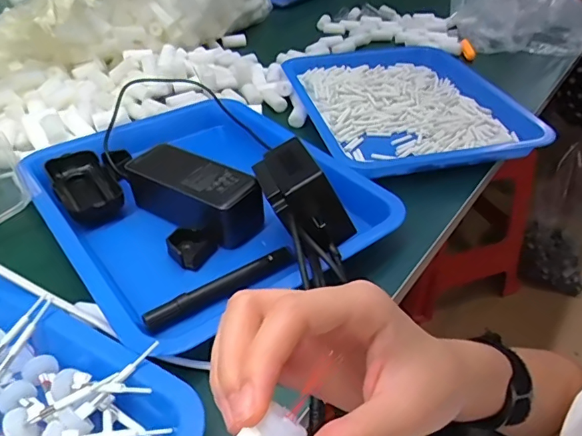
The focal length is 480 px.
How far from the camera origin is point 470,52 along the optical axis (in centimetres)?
78.6

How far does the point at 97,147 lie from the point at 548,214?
1.33 m

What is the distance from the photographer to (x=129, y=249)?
1.503ft

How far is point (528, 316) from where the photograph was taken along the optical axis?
55.07 inches

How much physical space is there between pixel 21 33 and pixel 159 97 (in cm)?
22.8

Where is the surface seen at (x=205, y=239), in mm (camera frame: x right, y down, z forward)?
(-76, 19, 437)

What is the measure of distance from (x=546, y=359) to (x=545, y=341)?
1.18m

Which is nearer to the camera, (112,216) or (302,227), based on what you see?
(302,227)

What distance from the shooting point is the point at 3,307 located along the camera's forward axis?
0.38m

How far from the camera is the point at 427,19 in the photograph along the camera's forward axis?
0.90 metres

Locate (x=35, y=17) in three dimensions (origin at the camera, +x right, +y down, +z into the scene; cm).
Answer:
(-36.5, -28.6, 70.7)

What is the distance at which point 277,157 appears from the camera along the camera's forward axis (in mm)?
408

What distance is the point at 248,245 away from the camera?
43.9 centimetres

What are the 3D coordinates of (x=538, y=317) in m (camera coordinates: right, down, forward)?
(0.735, 0.296, 1.404)

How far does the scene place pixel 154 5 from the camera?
709mm

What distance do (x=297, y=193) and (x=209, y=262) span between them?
10.8 centimetres

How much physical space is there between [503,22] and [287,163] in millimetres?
688

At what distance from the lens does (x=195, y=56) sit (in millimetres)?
746

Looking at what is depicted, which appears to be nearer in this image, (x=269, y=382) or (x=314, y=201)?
(x=269, y=382)

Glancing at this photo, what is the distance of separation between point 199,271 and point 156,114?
302mm

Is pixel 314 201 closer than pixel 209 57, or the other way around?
pixel 314 201

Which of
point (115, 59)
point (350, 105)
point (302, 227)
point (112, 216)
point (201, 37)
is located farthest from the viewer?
point (201, 37)

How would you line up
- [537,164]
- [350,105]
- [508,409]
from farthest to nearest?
[537,164], [350,105], [508,409]
